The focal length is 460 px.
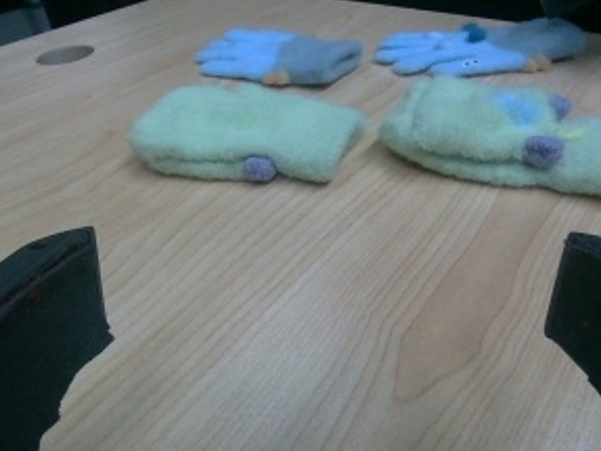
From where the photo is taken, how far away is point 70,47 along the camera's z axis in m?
0.415

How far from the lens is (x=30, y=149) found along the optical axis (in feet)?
0.870

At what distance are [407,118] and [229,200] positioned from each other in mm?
96

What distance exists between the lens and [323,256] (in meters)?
0.185

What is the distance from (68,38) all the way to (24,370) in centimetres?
46.0

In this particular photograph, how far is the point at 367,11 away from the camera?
0.447 m

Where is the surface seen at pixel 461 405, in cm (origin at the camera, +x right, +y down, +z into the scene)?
(4.7, 5.3, 13.5)

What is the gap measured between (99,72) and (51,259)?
13.18 inches

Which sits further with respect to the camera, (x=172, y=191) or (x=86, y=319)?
(x=172, y=191)

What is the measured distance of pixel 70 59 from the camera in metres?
0.388

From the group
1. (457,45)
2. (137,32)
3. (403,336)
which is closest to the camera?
(403,336)

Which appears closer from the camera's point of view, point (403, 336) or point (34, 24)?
point (403, 336)

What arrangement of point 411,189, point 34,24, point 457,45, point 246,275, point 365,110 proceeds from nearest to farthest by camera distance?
1. point 246,275
2. point 411,189
3. point 365,110
4. point 457,45
5. point 34,24

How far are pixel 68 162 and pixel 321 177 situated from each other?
145 millimetres

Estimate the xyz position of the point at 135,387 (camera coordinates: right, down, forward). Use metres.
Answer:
(-0.053, 0.052, 0.142)

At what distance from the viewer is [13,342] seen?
0.063 meters

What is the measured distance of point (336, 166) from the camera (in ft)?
0.719

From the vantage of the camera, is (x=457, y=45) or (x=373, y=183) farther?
(x=457, y=45)

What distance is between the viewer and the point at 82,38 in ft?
1.415

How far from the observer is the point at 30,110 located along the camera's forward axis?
0.310 meters

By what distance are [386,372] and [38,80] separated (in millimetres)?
351

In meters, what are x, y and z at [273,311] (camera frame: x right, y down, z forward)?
(-0.010, 0.031, 0.164)
